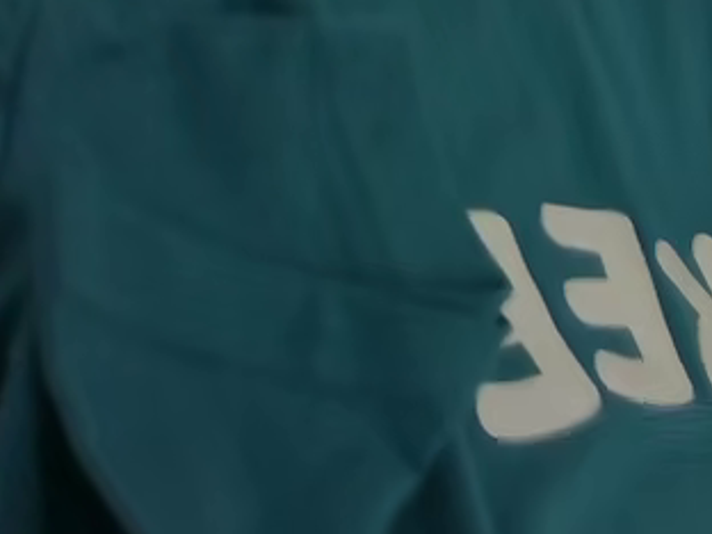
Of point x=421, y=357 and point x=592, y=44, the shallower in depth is point x=421, y=357.
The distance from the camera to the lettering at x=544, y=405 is thirty centimetres.
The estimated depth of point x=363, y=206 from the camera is twenty-eight centimetres.
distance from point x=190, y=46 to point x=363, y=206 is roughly five centimetres
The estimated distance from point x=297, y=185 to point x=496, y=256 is seven centimetres.
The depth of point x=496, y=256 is thirty-two centimetres.
